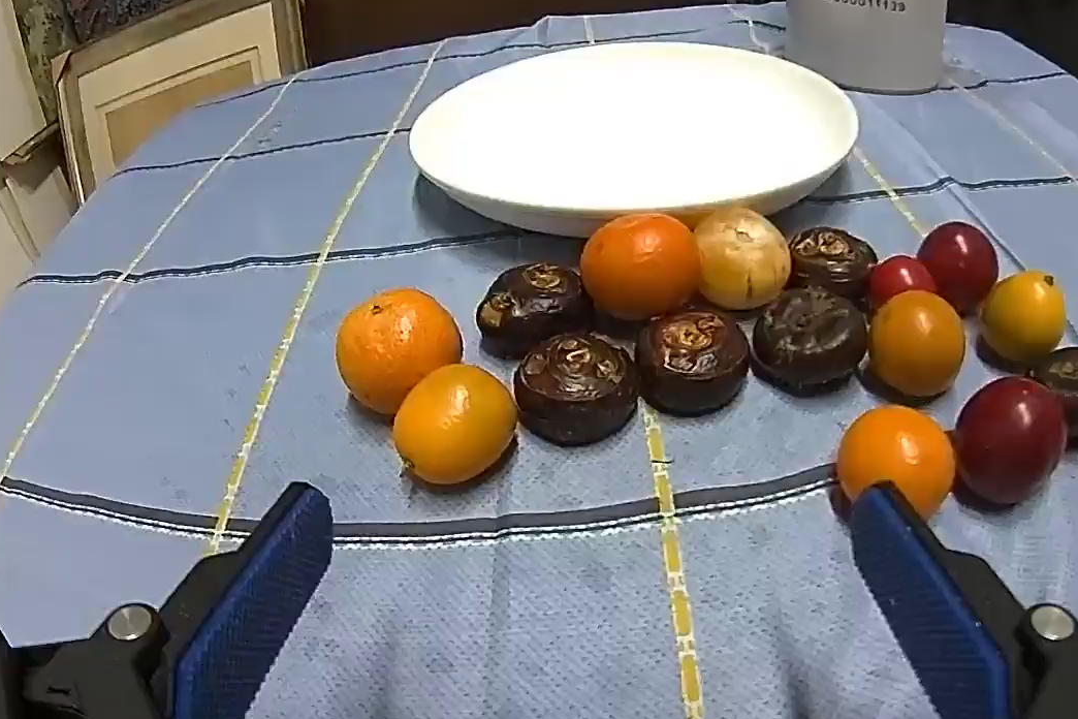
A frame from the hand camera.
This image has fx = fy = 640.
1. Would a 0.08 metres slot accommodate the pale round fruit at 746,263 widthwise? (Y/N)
Y.
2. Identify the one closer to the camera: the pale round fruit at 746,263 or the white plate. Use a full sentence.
In this photo, of the pale round fruit at 746,263 and the white plate, the one closer to the camera is the pale round fruit.
